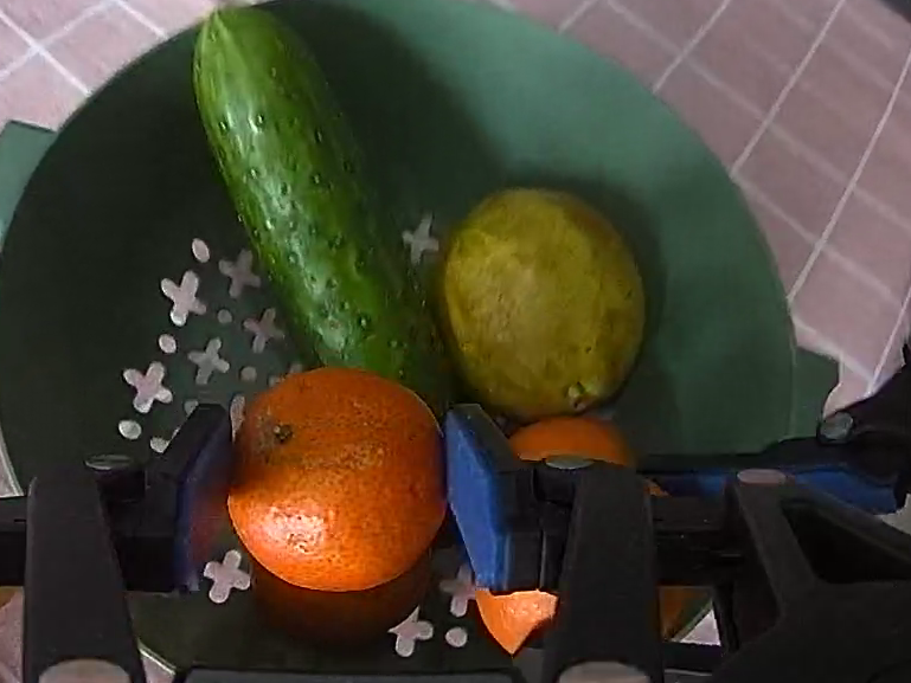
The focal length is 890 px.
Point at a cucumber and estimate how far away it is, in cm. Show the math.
Pixel: (302, 195)
Endpoints: (252, 247), (376, 187)
Size in the image = √((376 - 252)² + (247 - 187)²) = 138 px
Real size ≈ 3.5 cm
Depth = focal length · real size / size in the image = 890 · 3.5 / 138 = 22.6 cm
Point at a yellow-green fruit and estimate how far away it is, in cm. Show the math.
Pixel: (541, 301)
Endpoints: (516, 187), (567, 418)
Size in the image = √((567 - 516)² + (418 - 187)²) = 237 px
Real size ≈ 6.6 cm
Depth = focal length · real size / size in the image = 890 · 6.6 / 237 = 24.8 cm
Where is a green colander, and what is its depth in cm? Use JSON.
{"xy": [578, 90], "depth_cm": 25.2}
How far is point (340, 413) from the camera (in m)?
0.154
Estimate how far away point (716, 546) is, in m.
0.091
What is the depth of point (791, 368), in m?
0.199
